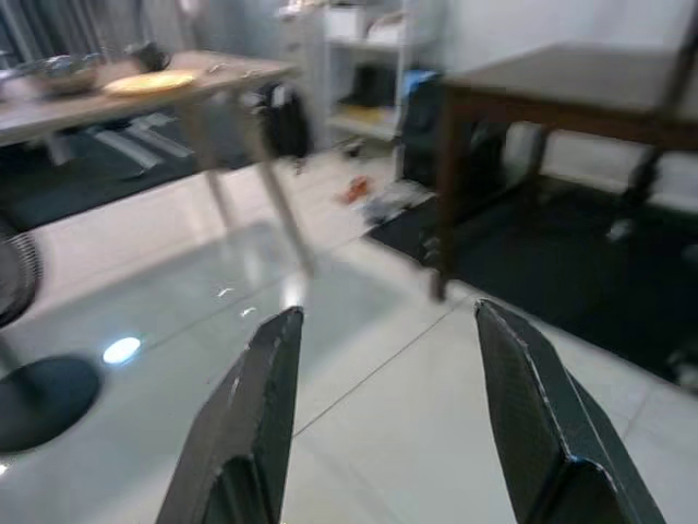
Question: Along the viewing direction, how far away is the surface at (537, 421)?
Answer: Approximately 0.074 m.

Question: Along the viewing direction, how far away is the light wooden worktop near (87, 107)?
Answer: Approximately 0.876 m.

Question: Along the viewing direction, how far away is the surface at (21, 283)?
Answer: Approximately 0.942 m.

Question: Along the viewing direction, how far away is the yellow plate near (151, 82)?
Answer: Approximately 0.980 m.

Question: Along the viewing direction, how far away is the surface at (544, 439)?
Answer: Approximately 0.071 m.

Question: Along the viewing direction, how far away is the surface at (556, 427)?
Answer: Approximately 0.070 m.

